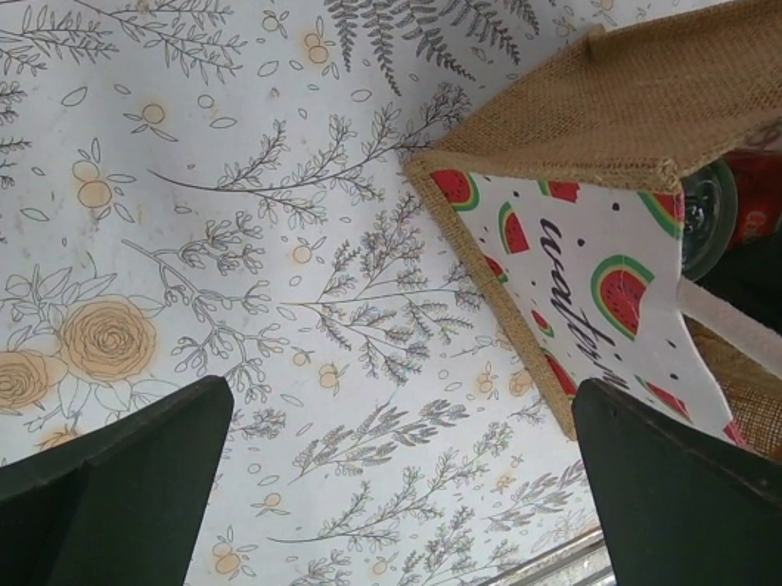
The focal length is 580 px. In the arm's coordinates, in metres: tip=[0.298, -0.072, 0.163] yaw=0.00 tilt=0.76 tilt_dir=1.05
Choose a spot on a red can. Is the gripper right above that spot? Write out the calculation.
Red can: pixel (766, 173)
Where the gripper would land: (272, 284)
Offset right in the picture ≈ 0.185 m
Offset up in the picture ≈ 0.055 m
Picture right, in the arm's axes = (cos(yaw), sin(yaw)) = (cos(0.00), sin(0.00)) = (1.000, 0.000)
Picture up, in the arm's axes = (-sin(yaw), cos(yaw)) = (0.000, 1.000)
Move = offset right × picture right + offset up × picture up = 0.185 × (1.000, 0.000) + 0.055 × (0.000, 1.000) = (0.185, 0.055) m
New position = tip + move = (0.298, -0.072) + (0.185, 0.055) = (0.483, -0.017) m
Distance to move = √(0.185² + 0.055²) = 0.193 m
Lined up (within 0.02 m)? 0.193 ≥ 0.02, so no
